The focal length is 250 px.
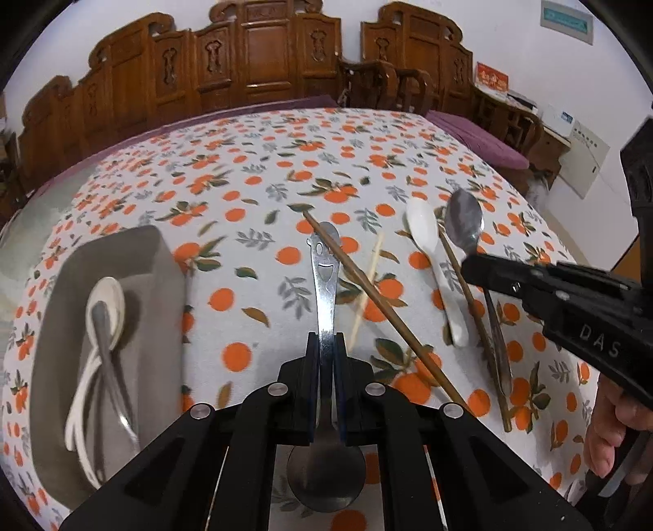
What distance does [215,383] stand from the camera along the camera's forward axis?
143 mm

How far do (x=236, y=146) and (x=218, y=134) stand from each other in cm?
10.1

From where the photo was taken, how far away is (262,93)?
88.6cm

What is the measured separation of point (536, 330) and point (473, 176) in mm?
279

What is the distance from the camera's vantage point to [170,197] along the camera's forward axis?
0.868 ft

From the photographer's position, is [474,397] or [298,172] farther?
[298,172]

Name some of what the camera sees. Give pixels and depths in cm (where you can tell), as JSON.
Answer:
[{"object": "grey tray", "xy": [155, 286], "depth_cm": 12.8}, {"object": "pale chopstick", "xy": [367, 282], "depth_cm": 18.7}, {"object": "smiley-face handle", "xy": [324, 278], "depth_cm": 13.4}, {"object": "orange-print cloth", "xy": [261, 192], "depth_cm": 26.9}, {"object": "metal spoon", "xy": [104, 327]}, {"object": "white ceramic spoon", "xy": [432, 262], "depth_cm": 21.0}]

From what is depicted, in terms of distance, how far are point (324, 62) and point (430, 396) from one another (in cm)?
128.5

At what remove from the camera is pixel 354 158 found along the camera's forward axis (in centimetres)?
33.1

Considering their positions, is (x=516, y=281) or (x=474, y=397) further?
(x=474, y=397)

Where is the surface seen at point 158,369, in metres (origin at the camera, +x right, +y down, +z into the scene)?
(-0.095, 0.052, 0.113)

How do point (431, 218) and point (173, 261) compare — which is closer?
point (173, 261)

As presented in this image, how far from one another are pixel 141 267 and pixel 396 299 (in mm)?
220

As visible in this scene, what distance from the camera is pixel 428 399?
0.468 ft

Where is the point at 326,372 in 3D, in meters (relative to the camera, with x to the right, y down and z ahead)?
(0.000, 0.044, 0.111)

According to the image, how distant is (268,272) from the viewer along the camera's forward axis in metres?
0.200

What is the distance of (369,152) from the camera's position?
0.350 metres

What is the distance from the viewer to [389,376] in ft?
0.502
